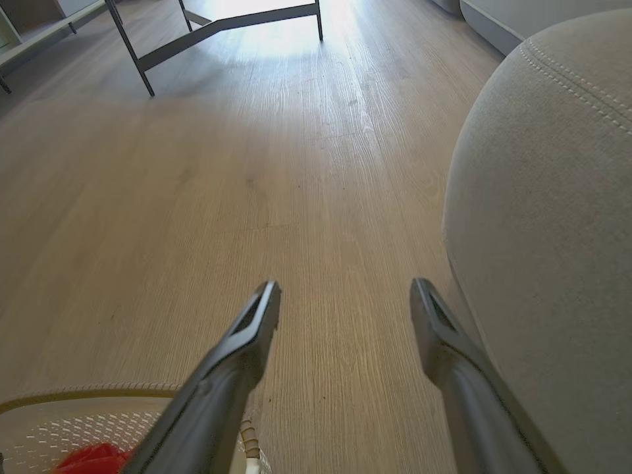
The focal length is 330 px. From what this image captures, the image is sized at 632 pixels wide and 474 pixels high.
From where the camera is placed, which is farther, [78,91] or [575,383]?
[78,91]

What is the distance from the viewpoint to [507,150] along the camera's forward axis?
229mm

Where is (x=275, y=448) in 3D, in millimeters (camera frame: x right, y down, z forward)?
(-46, 244, 378)

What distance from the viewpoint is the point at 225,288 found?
1.805 ft

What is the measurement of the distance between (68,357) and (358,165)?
61.4 cm

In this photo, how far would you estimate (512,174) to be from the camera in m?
0.222

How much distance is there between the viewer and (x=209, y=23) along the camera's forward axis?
1.265 meters

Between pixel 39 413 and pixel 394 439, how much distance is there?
0.347 metres

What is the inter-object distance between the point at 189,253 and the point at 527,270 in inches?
21.85

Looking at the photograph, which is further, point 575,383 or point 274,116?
point 274,116

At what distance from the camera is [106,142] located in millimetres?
989

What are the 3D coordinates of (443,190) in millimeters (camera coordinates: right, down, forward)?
(248, -90, 615)

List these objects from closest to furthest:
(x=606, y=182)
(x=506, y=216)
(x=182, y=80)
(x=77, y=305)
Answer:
(x=606, y=182) → (x=506, y=216) → (x=77, y=305) → (x=182, y=80)

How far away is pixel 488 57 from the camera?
0.985m

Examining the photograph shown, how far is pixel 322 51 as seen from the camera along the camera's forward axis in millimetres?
1233

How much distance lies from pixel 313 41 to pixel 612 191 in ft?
4.626

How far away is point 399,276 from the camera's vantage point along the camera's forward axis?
19.85 inches
